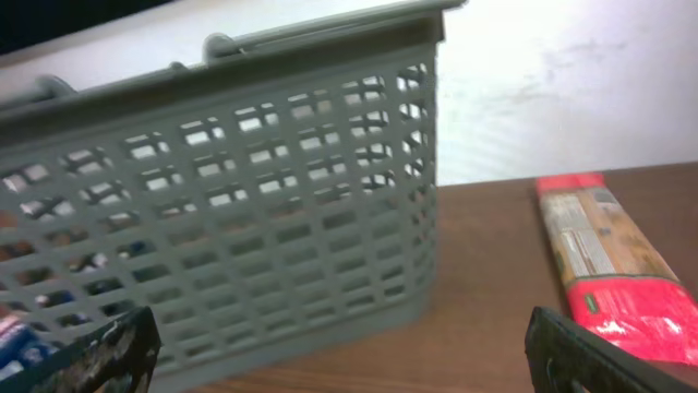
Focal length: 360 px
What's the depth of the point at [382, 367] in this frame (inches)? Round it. approximately 12 in
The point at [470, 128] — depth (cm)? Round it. approximately 57 cm
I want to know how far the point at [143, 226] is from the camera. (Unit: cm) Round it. approximately 24 cm
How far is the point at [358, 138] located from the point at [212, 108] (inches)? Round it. approximately 4 in
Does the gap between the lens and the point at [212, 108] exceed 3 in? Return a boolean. true
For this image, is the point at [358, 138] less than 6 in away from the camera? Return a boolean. false
